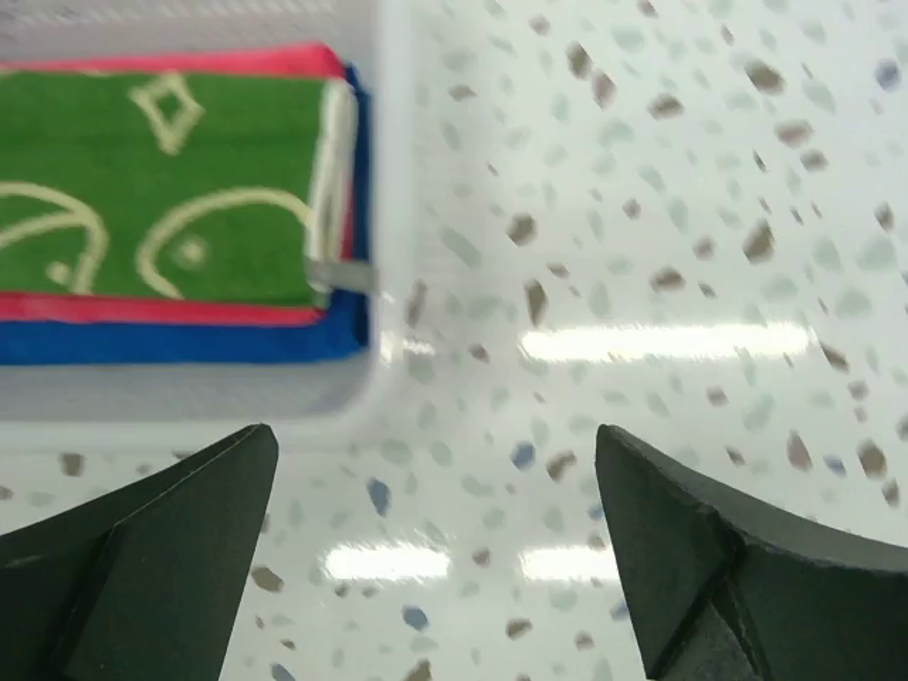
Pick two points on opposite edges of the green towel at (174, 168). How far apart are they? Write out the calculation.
True size: about 12.4 cm
Edge pixels: (169, 298), (179, 74)
Apparent size = sqrt((179 - 169)^2 + (298 - 74)^2) = 224 px
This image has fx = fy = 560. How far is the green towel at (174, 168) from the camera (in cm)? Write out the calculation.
Depth = focal length * true size / apparent size = 560 * 12.4 / 224 = 31.0 cm
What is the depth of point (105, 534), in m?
0.08
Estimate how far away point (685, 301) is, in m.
0.33
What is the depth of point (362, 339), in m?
0.31
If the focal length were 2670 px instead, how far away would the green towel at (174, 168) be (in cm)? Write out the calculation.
Depth = focal length * true size / apparent size = 2670 * 12.4 / 224 = 147.8 cm
